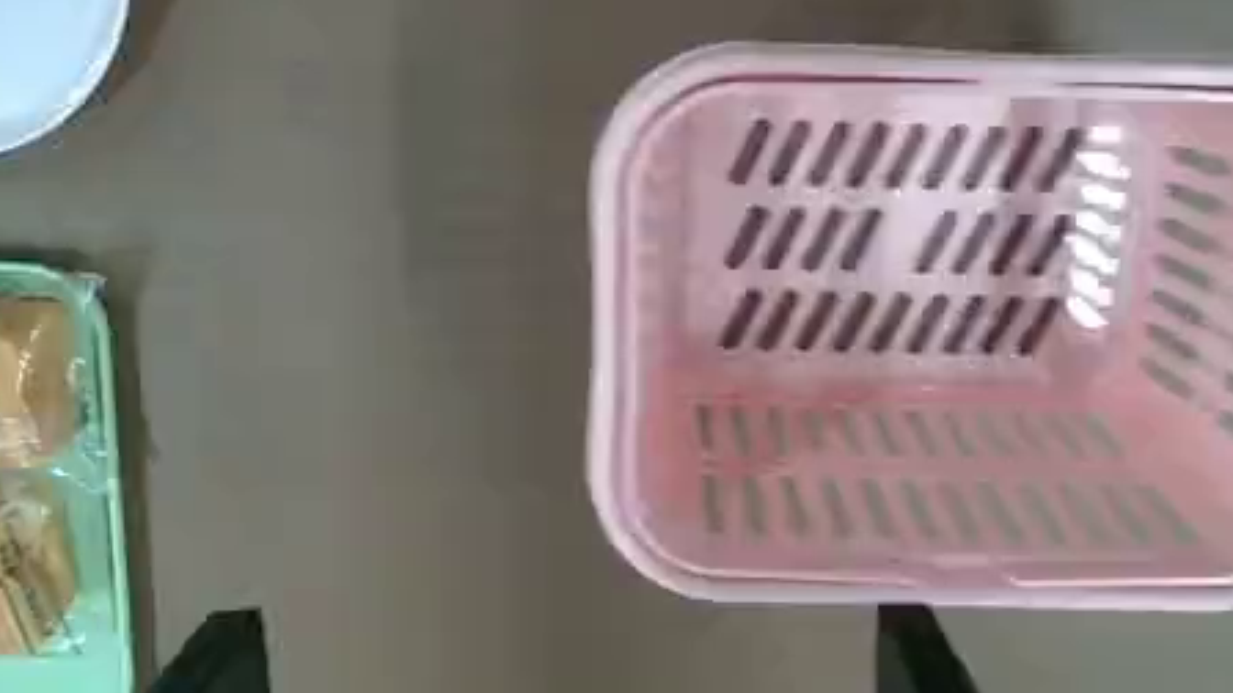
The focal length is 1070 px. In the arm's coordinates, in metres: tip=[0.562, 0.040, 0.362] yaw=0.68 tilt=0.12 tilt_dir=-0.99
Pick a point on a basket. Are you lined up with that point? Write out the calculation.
Basket: at (1008, 323)
Spot straight below the gripper: (621, 263)
Offset right in the picture ≈ 0.183 m
Offset up in the picture ≈ -0.072 m
Picture right, in the arm's axes = (cos(yaw), sin(yaw)) = (cos(0.68), sin(0.68)) = (0.778, 0.629)
Picture up, in the arm's axes = (-sin(yaw), cos(yaw)) = (-0.629, 0.778)
Move = offset right × picture right + offset up × picture up = 0.183 × (0.778, 0.629) + (-0.072) × (-0.629, 0.778) = (0.188, 0.059) m
Target = tip + move = (0.562, 0.040) + (0.188, 0.059) = (0.750, 0.099) m
Distance to move = √(0.188² + 0.059²) = 0.197 m
Lined up (within 0.02 m)? 0.197 ≥ 0.02, so no
